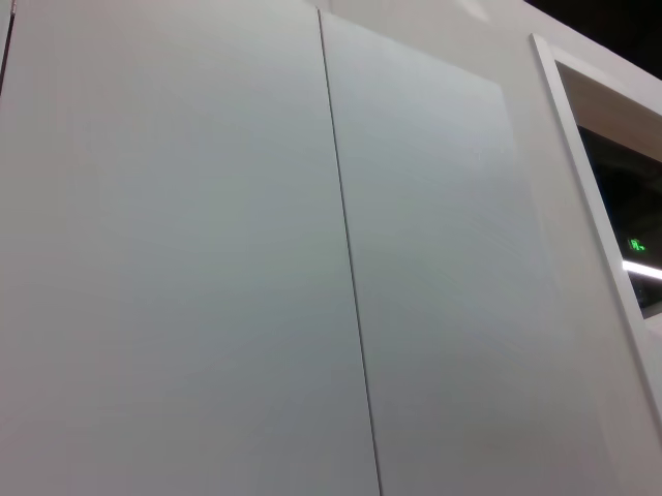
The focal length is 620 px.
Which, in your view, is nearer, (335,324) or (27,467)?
(27,467)

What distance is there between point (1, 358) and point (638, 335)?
0.863 meters

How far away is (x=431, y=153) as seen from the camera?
818 millimetres

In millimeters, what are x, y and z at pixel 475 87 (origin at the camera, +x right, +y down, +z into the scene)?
(205, -242, 939)

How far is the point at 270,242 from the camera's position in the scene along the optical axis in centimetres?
61.5

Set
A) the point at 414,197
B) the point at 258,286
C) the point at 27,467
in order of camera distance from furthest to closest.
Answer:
the point at 414,197
the point at 258,286
the point at 27,467

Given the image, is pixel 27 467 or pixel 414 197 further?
pixel 414 197

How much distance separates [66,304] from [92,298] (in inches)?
0.77

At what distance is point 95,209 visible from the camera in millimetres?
528

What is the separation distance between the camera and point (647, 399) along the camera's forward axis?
0.916 metres

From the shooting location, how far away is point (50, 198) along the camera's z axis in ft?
1.674

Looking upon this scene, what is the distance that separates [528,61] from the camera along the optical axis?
3.545ft

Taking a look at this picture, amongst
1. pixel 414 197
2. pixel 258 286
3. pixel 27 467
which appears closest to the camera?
pixel 27 467

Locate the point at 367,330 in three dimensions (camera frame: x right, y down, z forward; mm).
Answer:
(31, 83, 645)

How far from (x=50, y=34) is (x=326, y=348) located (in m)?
0.380

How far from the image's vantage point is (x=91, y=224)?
0.521 metres

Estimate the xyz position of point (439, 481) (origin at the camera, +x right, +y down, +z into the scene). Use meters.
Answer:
(0.101, 0.231, 0.629)

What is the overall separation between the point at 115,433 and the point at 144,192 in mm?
206

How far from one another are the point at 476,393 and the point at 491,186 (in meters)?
0.304

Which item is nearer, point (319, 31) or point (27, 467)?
point (27, 467)

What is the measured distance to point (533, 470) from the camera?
71.3 cm

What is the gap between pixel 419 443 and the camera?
2.069 ft

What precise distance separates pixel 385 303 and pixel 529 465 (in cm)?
25.1
